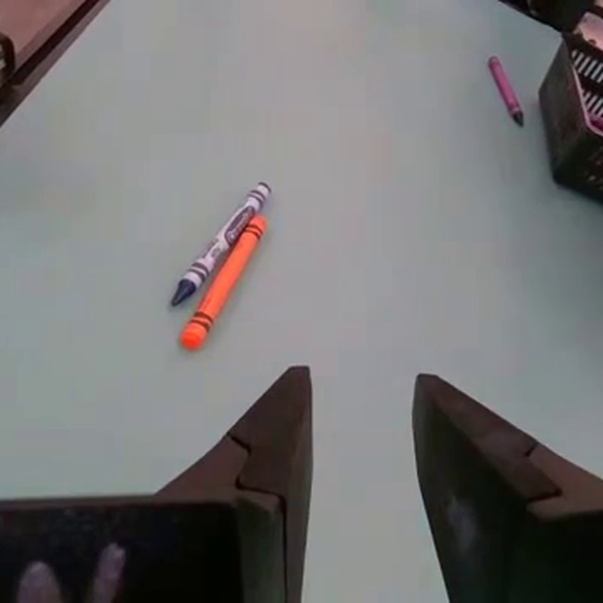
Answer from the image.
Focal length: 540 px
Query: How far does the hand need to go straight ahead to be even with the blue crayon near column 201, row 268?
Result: Around 140mm to go.
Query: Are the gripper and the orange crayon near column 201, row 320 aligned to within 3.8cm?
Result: No
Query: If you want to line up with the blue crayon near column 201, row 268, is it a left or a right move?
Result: Left, as far as I can tell.
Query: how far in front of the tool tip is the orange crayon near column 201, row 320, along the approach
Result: 117mm.
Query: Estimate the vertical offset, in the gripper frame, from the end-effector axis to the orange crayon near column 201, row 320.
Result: Shift 31mm down.
